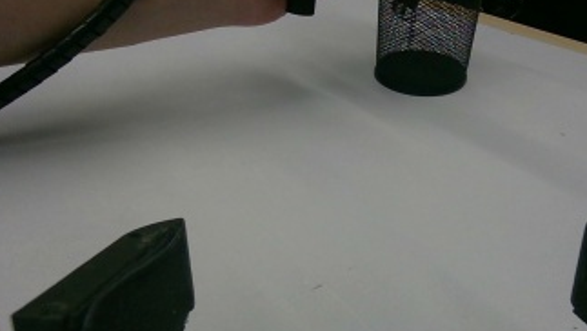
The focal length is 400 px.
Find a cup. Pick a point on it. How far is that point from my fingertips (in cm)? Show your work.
Where the fingertips would meet: at (379, 239), depth ~ 11.2 cm
Cup: at (427, 19), depth ~ 29.0 cm
Forward = object depth - fingertip depth = 29.0 - 11.2 = 17.8 cm
Right of the fingertips ~ 5.1 cm
Down from the fingertips ~ -14.9 cm
Distance = sqrt(forward**2 + right**2 + down**2) = sqrt(17.8**2 + 5.1**2 + (-14.9)**2) = 23.8 cm
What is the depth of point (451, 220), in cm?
22.5
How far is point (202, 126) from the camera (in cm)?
29.6
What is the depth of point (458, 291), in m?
0.189
